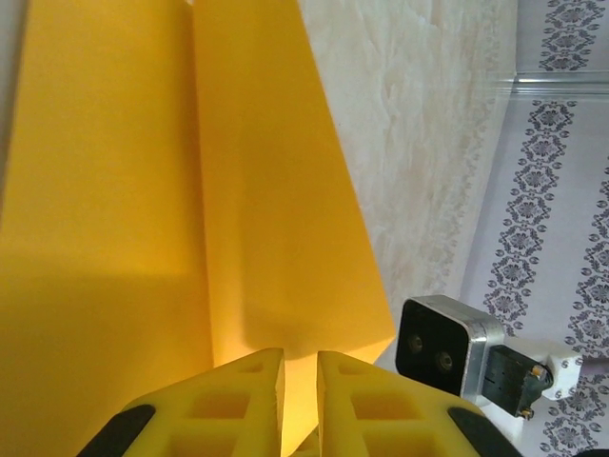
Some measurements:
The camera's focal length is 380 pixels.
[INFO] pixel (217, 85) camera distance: 9.7 cm
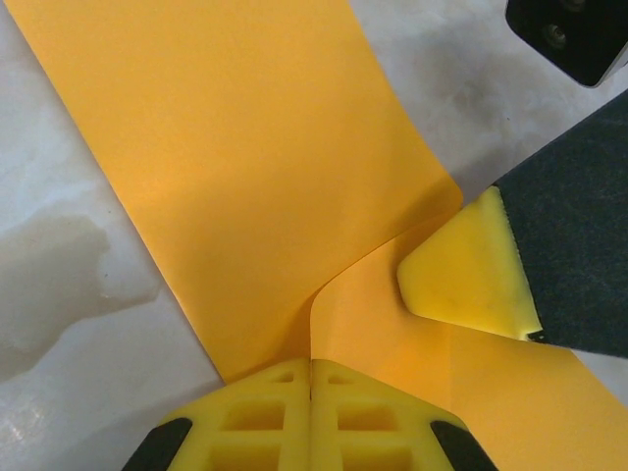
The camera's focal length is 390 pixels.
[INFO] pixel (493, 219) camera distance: 8.5 cm
